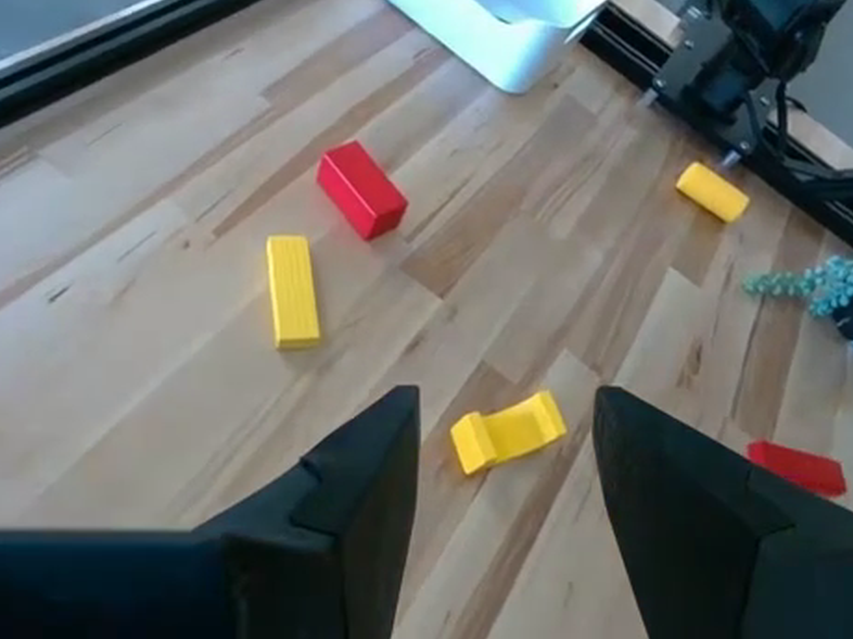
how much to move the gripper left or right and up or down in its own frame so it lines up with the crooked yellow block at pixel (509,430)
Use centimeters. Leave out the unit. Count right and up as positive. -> 2, -14
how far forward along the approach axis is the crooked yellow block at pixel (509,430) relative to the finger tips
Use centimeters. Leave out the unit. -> 23
